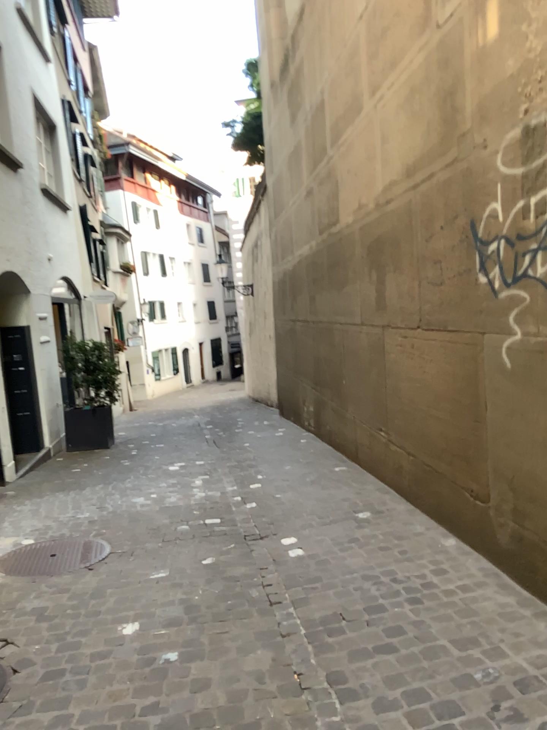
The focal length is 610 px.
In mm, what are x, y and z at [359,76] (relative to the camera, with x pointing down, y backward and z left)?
(-2296, -4988, -712)

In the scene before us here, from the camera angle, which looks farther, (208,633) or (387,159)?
(387,159)

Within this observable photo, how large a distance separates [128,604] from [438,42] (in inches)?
133

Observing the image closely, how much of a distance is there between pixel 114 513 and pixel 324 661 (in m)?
2.79

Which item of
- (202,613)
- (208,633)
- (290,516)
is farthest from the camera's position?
(290,516)

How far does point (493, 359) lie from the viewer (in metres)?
3.02

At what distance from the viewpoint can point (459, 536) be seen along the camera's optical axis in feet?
11.6

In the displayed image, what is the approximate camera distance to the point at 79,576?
349cm

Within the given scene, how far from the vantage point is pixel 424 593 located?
9.40 feet

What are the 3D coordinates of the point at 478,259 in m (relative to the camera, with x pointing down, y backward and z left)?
(-0.47, -2.94, -1.00)

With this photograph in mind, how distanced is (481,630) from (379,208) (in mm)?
3134

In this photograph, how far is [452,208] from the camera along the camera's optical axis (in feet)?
10.8

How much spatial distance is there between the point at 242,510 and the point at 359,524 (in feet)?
3.29

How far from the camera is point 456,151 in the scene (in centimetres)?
322

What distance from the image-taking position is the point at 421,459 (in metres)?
4.12

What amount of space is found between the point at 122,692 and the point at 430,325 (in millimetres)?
2585

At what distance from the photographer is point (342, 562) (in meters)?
3.38

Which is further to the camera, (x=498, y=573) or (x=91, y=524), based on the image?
(x=91, y=524)

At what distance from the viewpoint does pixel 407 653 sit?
7.83 feet

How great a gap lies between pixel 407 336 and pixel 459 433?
3.17 feet

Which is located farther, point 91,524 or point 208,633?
point 91,524

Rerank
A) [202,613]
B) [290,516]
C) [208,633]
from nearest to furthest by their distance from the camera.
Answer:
[208,633]
[202,613]
[290,516]

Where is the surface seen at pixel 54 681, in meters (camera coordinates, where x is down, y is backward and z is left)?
(1.27, -2.38, 0.85)
